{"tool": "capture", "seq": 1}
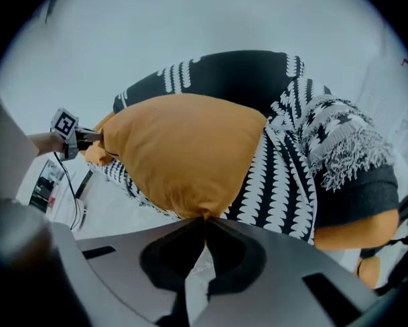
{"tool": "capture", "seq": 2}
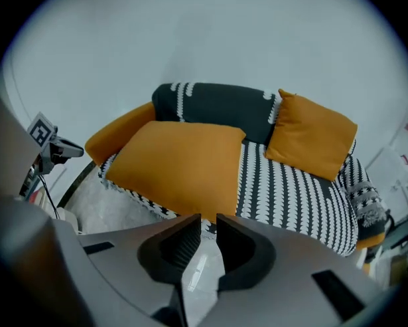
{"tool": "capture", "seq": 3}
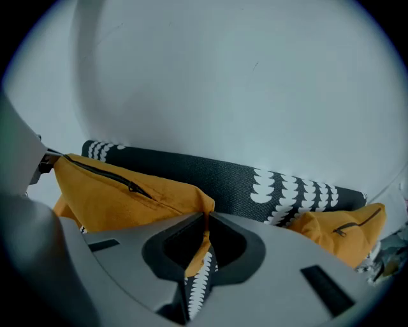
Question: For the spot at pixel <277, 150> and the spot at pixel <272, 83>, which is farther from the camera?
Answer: The spot at pixel <277, 150> is the farther one.

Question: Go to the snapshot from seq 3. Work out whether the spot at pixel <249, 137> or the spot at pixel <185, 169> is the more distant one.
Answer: I'd go with the spot at pixel <185, 169>.

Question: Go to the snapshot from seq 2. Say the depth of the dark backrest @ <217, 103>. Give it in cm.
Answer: Roughly 52.1 cm.

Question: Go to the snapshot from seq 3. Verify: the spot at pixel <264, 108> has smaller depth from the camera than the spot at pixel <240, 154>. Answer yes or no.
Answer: Yes

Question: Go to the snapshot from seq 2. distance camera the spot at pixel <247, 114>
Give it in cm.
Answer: Approximately 48.9 cm.

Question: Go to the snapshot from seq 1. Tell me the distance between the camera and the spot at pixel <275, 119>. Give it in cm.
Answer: Roughly 36.2 cm.

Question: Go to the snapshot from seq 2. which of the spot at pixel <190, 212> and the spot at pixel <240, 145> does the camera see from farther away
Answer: I'd go with the spot at pixel <240, 145>.

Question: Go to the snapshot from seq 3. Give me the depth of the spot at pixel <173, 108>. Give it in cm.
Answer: Looks like 13.5 cm.

